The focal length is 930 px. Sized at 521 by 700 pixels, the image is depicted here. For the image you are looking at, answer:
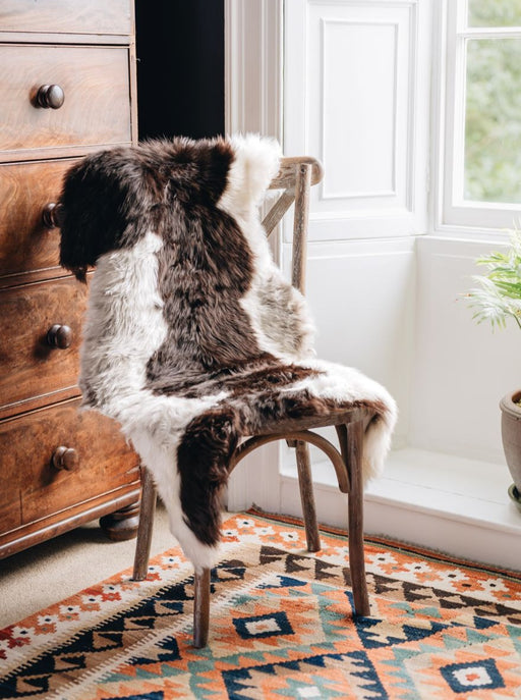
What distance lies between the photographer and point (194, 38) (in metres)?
2.71

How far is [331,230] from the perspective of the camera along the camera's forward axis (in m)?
2.76

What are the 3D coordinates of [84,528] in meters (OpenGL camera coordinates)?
(-0.50, -0.51, -2.66)

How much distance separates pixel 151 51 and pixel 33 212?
94 centimetres

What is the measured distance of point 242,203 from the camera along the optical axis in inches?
87.6

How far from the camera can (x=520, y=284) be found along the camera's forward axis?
2.31m

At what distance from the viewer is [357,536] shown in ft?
6.74

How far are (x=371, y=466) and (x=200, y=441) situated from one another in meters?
0.47

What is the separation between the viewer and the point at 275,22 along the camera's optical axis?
255cm

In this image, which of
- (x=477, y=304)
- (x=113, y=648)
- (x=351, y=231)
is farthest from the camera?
(x=351, y=231)

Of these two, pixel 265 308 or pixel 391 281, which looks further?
pixel 391 281

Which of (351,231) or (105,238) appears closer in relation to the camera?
(105,238)

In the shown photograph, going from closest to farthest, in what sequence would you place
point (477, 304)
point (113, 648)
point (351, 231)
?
point (113, 648) < point (477, 304) < point (351, 231)

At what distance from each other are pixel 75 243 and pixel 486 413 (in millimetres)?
1462

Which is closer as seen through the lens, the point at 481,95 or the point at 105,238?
the point at 105,238

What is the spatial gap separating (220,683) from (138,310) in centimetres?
80

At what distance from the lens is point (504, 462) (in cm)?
288

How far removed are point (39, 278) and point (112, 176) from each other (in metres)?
0.32

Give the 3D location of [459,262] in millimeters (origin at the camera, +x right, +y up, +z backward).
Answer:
(616, 271, -2875)

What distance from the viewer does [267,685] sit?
1842 mm

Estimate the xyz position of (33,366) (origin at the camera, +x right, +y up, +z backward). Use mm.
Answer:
(-536, -38, -2186)

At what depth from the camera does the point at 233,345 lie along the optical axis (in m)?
2.14

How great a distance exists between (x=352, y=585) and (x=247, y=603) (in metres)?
0.25
